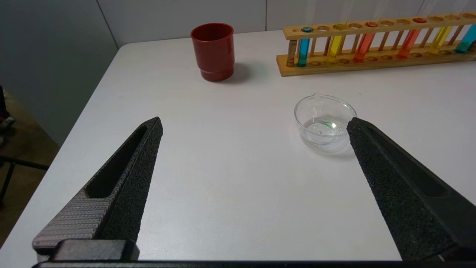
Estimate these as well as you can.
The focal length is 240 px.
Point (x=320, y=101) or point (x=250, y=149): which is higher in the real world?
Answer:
point (x=320, y=101)
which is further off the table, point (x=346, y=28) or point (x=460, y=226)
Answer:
point (x=460, y=226)
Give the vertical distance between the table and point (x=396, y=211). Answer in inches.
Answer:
7.8
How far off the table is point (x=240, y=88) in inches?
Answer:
0.0
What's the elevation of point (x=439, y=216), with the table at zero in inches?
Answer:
8.5
